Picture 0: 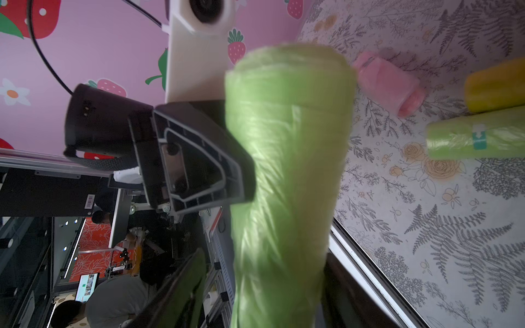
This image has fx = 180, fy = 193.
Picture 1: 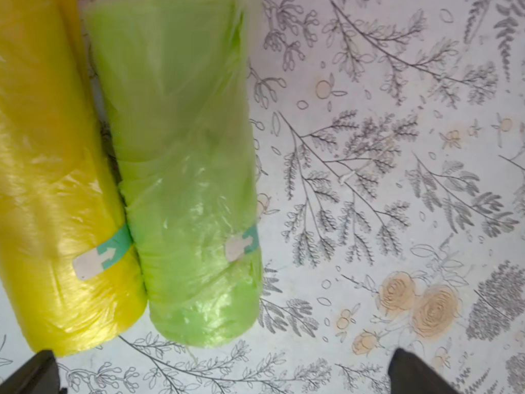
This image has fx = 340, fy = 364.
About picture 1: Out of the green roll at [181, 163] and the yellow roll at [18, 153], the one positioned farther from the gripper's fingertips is the yellow roll.
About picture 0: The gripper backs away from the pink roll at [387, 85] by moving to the left.
